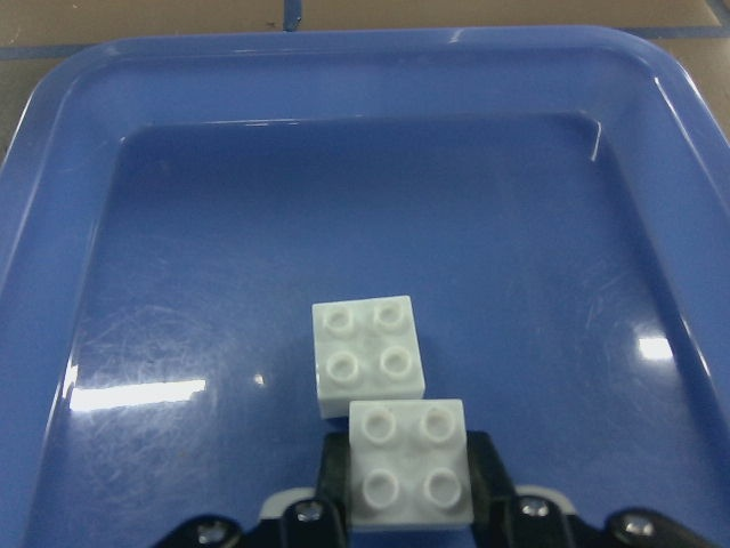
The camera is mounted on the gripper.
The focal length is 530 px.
Relative to point (159,421), point (185,131) is further back by 7 cm.
In the depth comparison of the held block at (410,462) and point (254,321), the closer one is the held block at (410,462).
In this photo, of point (235,208) and point (625,468), the more distant one is point (235,208).
Point (459,222) has a depth from the camera of 21 cm.
